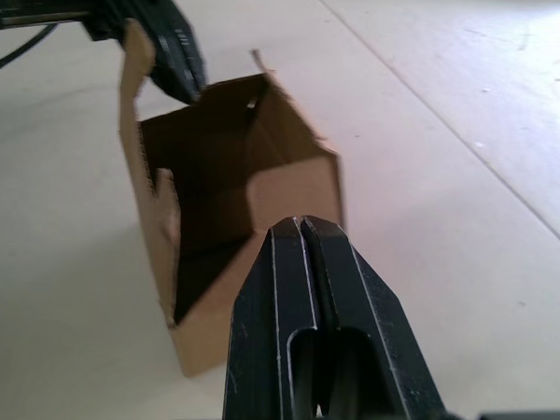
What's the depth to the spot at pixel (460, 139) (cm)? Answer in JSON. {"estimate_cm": 26.3}
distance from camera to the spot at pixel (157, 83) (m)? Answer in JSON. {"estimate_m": 0.168}
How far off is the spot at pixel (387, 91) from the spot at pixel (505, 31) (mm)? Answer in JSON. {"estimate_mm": 160}
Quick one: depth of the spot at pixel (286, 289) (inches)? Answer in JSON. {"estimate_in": 2.5}
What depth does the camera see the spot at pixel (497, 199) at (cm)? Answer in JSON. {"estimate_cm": 23.2}
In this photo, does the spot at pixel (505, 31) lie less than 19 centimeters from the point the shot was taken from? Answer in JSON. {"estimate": false}
